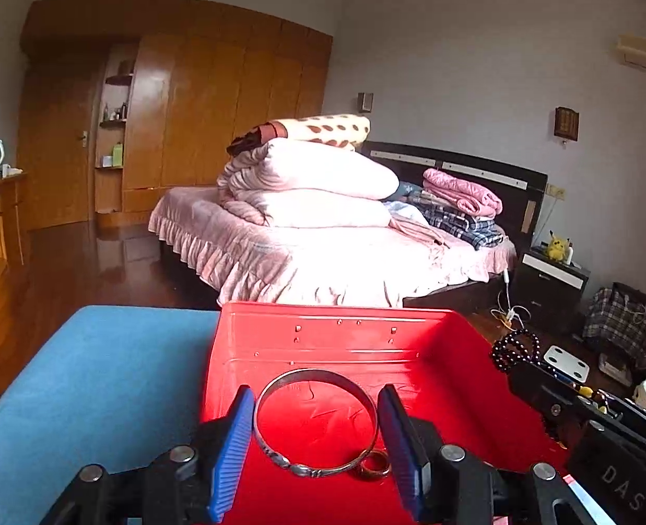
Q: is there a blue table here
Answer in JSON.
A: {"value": true}
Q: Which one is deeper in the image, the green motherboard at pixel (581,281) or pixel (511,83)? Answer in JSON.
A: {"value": null}
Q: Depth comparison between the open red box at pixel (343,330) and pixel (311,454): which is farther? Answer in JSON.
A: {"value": "open red box at pixel (343,330)"}
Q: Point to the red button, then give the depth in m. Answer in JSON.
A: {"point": null, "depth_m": null}
